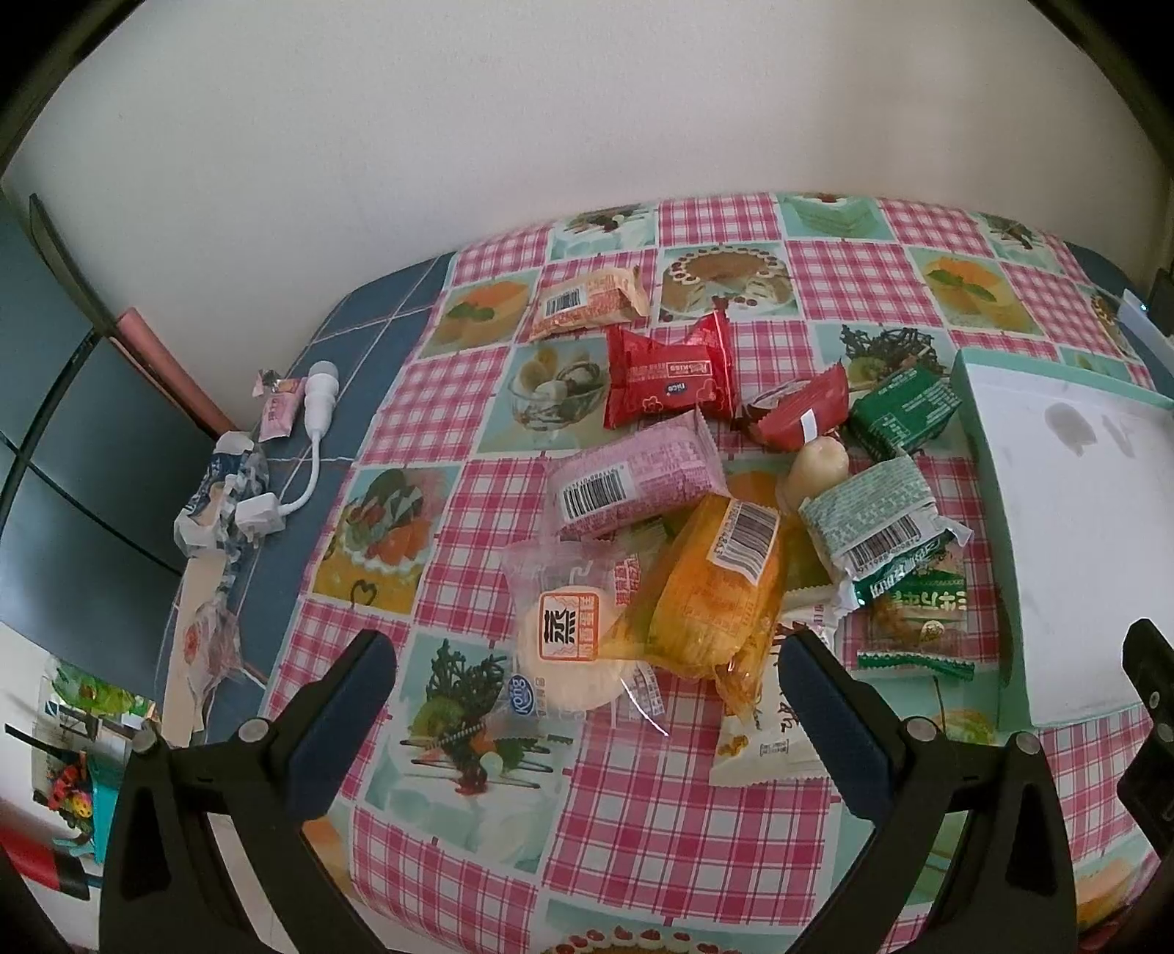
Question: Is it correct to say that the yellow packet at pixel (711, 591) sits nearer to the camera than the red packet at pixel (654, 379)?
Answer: yes

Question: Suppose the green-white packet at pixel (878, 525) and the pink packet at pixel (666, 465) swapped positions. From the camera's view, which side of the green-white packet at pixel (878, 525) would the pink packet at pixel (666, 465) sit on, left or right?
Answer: right

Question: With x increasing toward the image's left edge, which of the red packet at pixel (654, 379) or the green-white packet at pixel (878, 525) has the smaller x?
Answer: the green-white packet

